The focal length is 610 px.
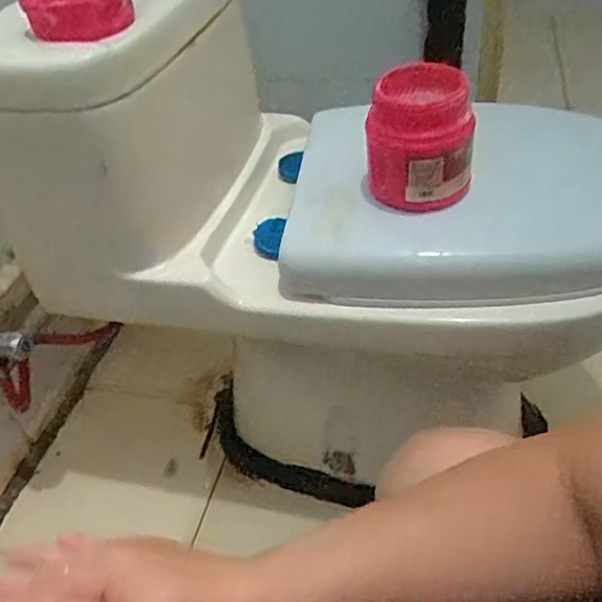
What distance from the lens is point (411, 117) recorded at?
51.6cm

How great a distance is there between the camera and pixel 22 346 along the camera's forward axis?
73.8 centimetres

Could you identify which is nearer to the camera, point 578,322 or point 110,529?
point 578,322

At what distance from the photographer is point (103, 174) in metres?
0.568

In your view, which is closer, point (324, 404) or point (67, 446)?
point (324, 404)

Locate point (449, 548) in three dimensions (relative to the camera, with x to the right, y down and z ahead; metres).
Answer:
(0.083, 0.137, 0.339)

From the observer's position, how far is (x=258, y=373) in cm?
87.9

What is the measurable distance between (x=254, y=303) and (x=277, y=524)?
420 mm

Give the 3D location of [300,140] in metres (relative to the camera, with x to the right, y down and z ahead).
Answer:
(-0.001, -0.221, 0.841)

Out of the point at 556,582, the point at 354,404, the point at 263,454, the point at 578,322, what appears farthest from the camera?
the point at 263,454

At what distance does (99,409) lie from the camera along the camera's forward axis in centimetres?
104.2

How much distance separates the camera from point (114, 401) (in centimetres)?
105.1

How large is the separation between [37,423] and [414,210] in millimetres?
740

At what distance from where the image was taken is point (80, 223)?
600 mm

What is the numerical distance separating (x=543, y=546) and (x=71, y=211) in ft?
1.614

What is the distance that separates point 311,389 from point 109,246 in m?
0.352

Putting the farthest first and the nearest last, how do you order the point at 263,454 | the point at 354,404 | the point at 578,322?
the point at 263,454
the point at 354,404
the point at 578,322

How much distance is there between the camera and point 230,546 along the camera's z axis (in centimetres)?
87.4

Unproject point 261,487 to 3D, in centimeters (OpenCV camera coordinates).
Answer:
(-5.9, 28.2, 92.2)

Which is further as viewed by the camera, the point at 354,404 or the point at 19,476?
the point at 19,476

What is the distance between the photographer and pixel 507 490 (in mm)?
347

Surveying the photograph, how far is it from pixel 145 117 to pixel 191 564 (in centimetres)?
40.9

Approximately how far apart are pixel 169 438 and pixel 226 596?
727mm
